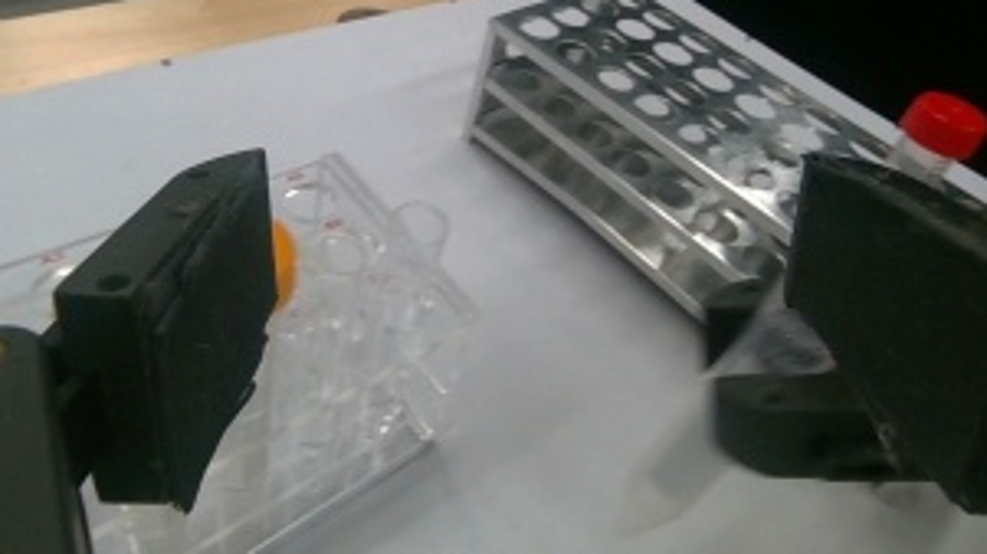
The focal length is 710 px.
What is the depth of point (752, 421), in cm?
13.1
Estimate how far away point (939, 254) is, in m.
0.072
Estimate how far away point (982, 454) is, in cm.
6.7
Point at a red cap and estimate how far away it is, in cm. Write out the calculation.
Location: (942, 122)
Edge pixels: (932, 150), (957, 100)
Span in pixels = sqrt((957 - 932)^2 + (150 - 100)^2) = 56 px
True span: about 1.8 cm
Distance = focal length * true span / span in pixels = 710 * 1.8 / 56 = 22.8 cm
